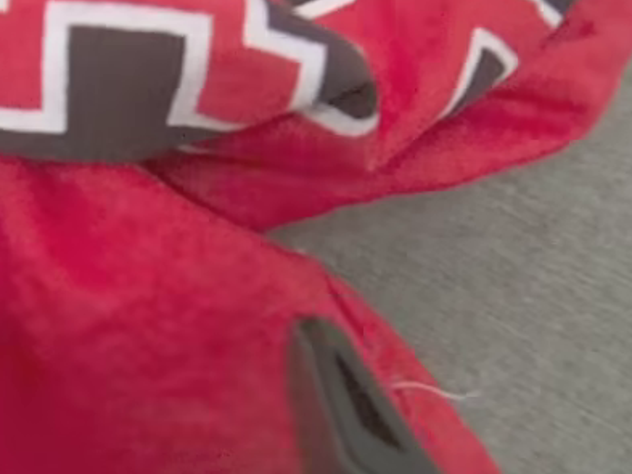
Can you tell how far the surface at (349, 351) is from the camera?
10.0 cm
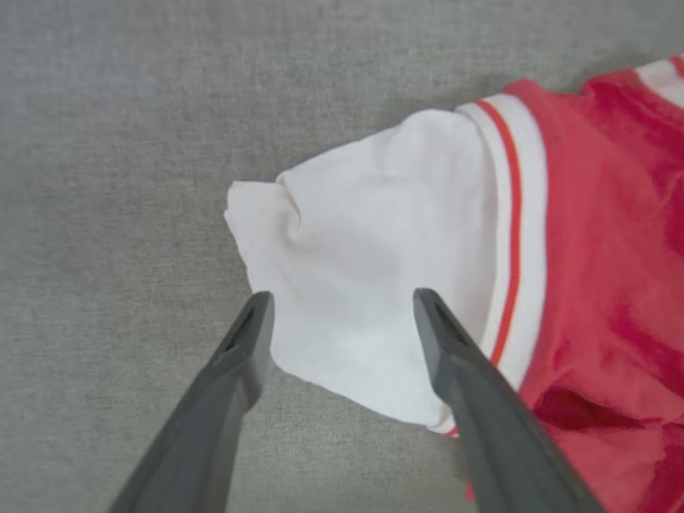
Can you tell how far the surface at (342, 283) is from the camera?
12.1 cm
